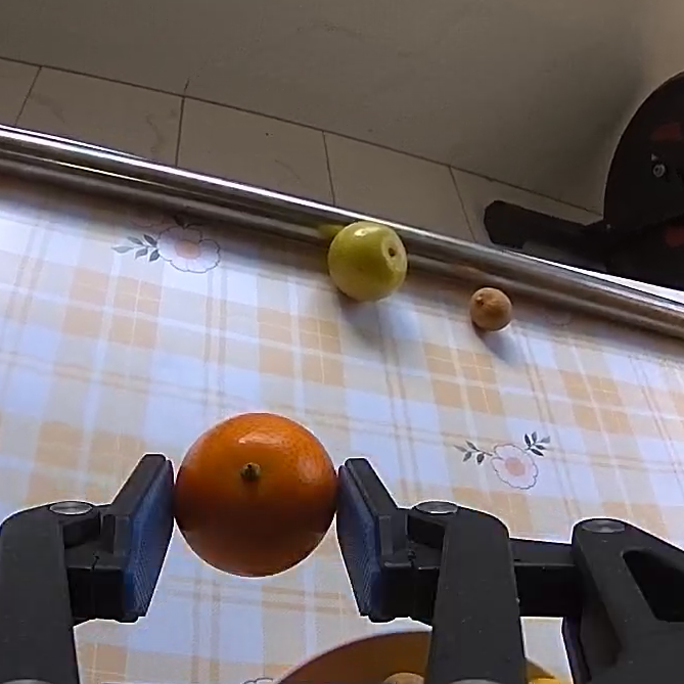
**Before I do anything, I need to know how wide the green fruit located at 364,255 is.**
~2 inches.

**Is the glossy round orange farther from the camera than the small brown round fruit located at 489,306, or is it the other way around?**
The small brown round fruit.

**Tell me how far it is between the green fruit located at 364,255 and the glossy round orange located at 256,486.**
~13 inches.

